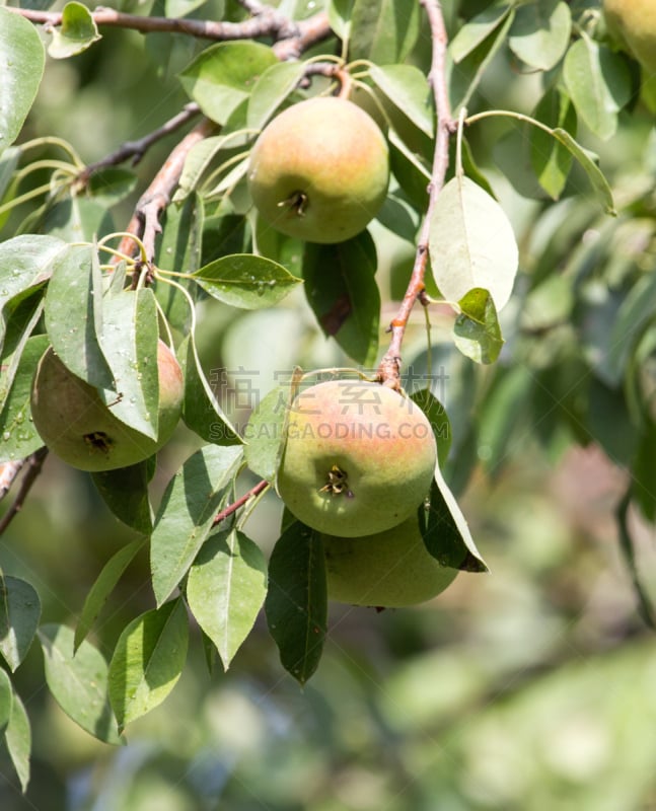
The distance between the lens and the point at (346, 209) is 77.8 centimetres.
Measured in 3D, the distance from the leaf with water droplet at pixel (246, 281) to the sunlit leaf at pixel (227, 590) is 13.6 centimetres.
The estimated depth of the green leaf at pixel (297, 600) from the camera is 70.9 centimetres.
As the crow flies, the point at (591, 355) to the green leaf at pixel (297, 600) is 40.0 centimetres.
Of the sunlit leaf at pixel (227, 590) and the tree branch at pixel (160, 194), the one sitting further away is the tree branch.
